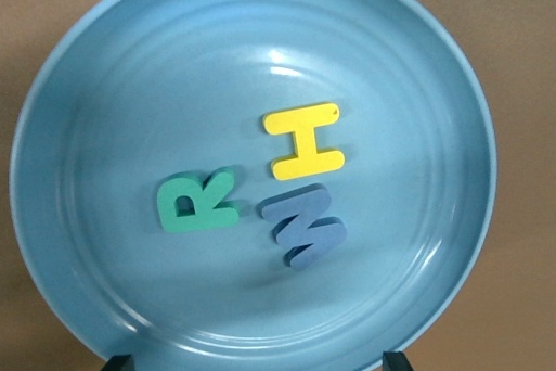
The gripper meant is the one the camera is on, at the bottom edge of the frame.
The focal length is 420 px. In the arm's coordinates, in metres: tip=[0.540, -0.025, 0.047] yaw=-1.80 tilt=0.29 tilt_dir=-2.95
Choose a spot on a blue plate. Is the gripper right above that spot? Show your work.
Blue plate: pixel (160, 85)
Spot straight below the gripper: (252, 290)
Gap right in the picture ≈ -0.032 m
Gap up in the picture ≈ 0.099 m
Picture right, in the arm's axes = (cos(yaw), sin(yaw)) = (cos(-1.80), sin(-1.80)) = (-0.227, -0.974)
Picture up, in the arm's axes = (-sin(yaw), cos(yaw)) = (0.974, -0.227)
Move = gap right × picture right + gap up × picture up = -0.032 × (-0.227, -0.974) + 0.099 × (0.974, -0.227) = (0.104, 0.009) m
Goal = tip + move = (0.540, -0.025) + (0.104, 0.009) = (0.644, -0.016) m
Distance to move = √(0.104² + 0.009²) = 0.104 m
Lined up (within 0.02 m)? 0.104 ≥ 0.02, so no
